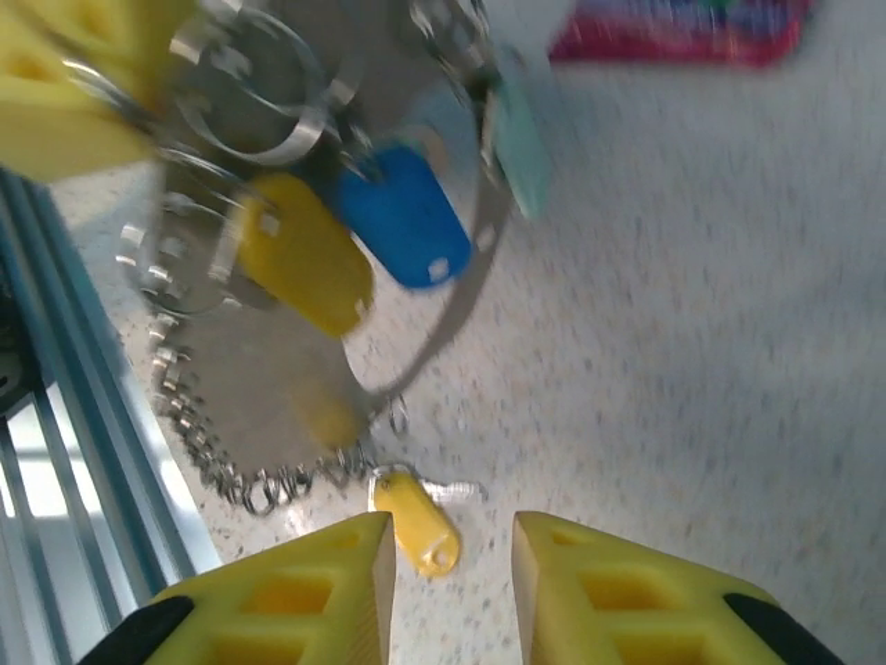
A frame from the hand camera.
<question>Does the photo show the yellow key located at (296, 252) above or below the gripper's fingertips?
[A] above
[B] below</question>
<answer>[A] above</answer>
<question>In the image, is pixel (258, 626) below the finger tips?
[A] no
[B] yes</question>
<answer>[B] yes</answer>
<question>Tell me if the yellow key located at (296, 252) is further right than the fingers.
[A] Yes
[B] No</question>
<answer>[B] No</answer>
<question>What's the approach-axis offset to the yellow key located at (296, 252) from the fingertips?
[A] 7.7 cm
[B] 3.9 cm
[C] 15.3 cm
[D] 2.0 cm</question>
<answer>[B] 3.9 cm</answer>
